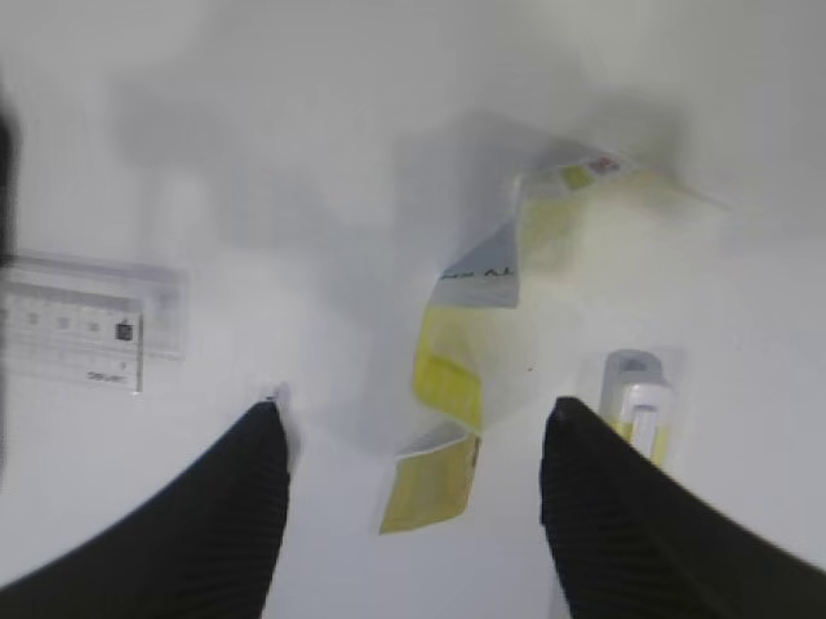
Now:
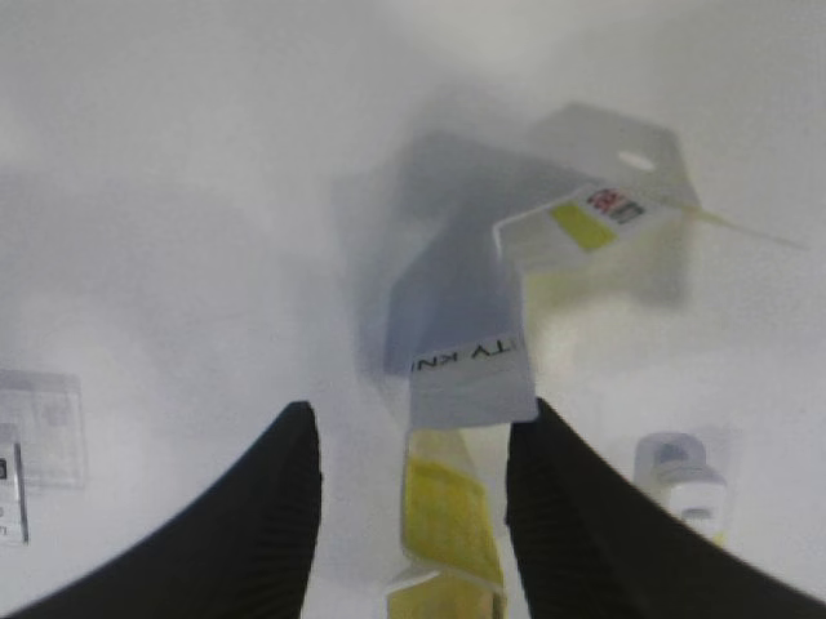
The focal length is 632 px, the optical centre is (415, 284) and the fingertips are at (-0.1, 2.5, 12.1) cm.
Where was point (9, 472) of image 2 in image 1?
[133, 335]
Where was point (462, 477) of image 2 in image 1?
[466, 371]
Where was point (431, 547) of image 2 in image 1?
[433, 400]
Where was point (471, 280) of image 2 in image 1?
[492, 216]
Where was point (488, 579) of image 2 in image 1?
[471, 425]
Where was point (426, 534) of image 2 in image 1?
[431, 391]
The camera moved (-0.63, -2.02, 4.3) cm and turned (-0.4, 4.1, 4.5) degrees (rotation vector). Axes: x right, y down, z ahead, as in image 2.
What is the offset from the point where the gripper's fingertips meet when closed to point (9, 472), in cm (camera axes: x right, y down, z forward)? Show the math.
Same point in image 1: (133, 335)
Lens distortion: small
Corrected for the turn = (133, 335) rotated by (0.4, -4.1, -4.5) degrees = (82, 357)
Disparity in y = 357 - 472 = -115 px
Pixels from centre = 357 - 284 = 73 px
Depth = (focal length * move down - pixels from centre * move ahead) / disparity = (632 * (-2.02) - 73 * 4.3) / (-115) = (-1276.64 - 313.9) / (-115) = -1590.54 / (-115) = 13.8 cm
Right of the camera = (x - centre x) * depth / focal length = (9 - 415) * 13.8 / 632 = -8.9 cm
Down from the camera = (y - centre y) * depth / focal length = (472 - 284) * 13.8 / 632 = 4.1 cm
From the fingertips = (right, down, depth) - fingertips = (-8.9, 4.1, 13.8) - (-0.1, 2.5, 12.1) = (-8.8, 1.6, 1.7) cm
If I closed now, would that point be between the fingertips? no
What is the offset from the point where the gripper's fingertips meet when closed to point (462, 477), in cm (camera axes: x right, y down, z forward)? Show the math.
Same point in image 1: (466, 371)
Lens distortion: small
Corrected for the turn = (466, 371) rotated by (0.4, -4.1, -4.5) degrees = (427, 364)
Disparity in y = 364 - 477 = -113 px
Pixels from centre = 364 - 284 = 80 px
Depth = (focal length * move down - pixels from centre * move ahead) / disparity = (632 * (-2.02) - 80 * 4.3) / (-113) = (-1276.64 - 344) / (-113) = -1620.64 / (-113) = 14.3 cm
Right of the camera = (x - centre x) * depth / focal length = (462 - 415) * 14.3 / 632 = 1.1 cm
Down from the camera = (y - centre y) * depth / focal length = (477 - 284) * 14.3 / 632 = 4.4 cm
From the fingertips = (right, down, depth) - fingertips = (1.1, 4.4, 14.3) - (-0.1, 2.5, 12.1) = (1.2, 1.9, 2.2) cm
If I closed now, would that point be between the fingertips? no
